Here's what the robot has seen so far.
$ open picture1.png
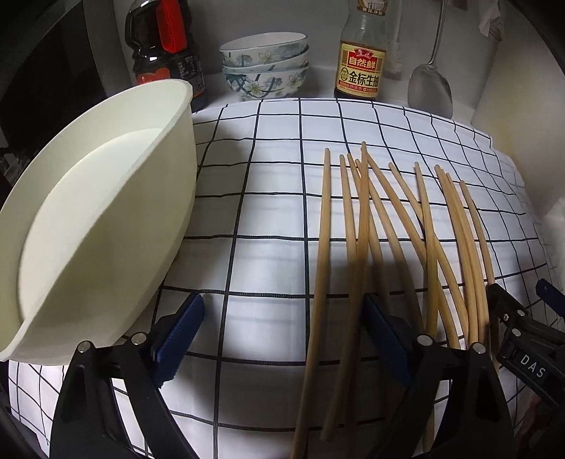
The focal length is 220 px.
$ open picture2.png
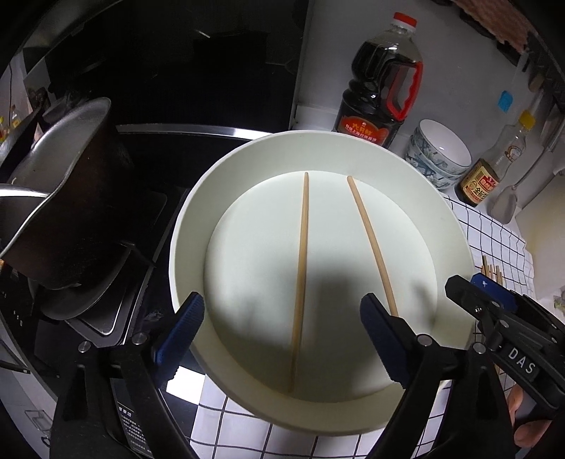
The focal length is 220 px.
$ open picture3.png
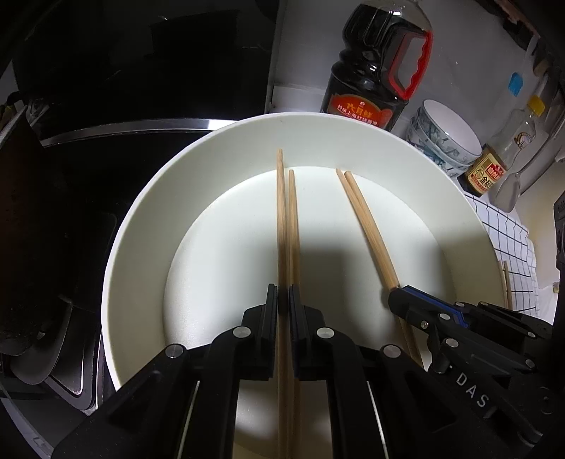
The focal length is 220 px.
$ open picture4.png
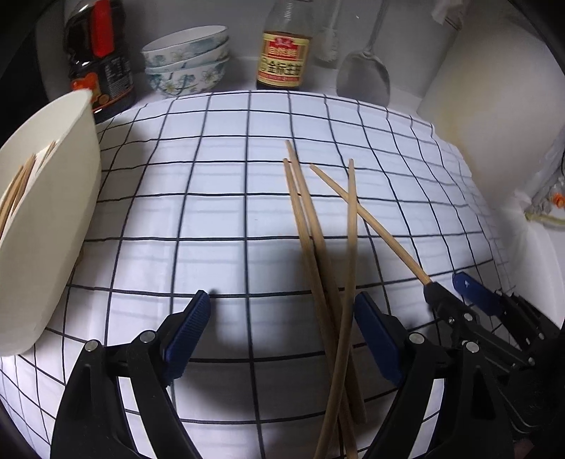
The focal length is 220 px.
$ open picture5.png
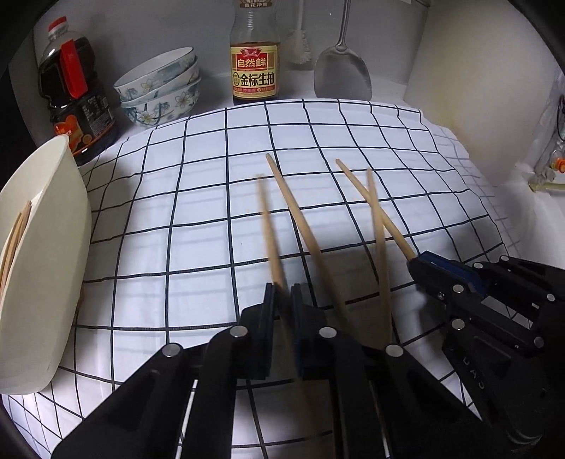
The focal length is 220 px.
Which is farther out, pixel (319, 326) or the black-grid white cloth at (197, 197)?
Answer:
The black-grid white cloth at (197, 197)
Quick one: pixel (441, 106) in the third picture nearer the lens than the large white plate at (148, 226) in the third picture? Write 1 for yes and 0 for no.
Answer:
0
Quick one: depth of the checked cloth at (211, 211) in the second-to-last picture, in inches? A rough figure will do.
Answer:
About 6 inches
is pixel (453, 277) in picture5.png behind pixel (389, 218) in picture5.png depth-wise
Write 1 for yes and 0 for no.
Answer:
0
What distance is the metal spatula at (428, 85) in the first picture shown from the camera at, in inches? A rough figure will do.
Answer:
About 8 inches
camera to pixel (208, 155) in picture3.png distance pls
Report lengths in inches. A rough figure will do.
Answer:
About 5 inches
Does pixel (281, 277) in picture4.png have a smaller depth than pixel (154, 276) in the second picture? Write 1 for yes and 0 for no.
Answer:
1
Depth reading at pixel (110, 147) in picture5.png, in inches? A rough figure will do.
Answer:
About 8 inches
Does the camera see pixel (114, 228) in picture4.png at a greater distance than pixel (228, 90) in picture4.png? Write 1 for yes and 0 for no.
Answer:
0
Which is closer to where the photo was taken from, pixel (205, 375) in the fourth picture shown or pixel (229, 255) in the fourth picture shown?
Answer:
Pixel (205, 375) in the fourth picture shown
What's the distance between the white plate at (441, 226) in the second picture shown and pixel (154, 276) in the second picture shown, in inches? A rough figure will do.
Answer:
About 13 inches
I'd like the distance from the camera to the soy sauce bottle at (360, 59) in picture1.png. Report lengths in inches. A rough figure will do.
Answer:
About 8 inches
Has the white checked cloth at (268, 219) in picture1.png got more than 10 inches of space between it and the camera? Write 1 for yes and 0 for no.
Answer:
0
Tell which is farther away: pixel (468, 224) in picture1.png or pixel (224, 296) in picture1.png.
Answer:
Pixel (468, 224) in picture1.png
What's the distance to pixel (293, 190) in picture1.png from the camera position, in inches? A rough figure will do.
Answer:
About 7 inches
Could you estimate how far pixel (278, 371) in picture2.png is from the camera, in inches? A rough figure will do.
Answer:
About 6 inches
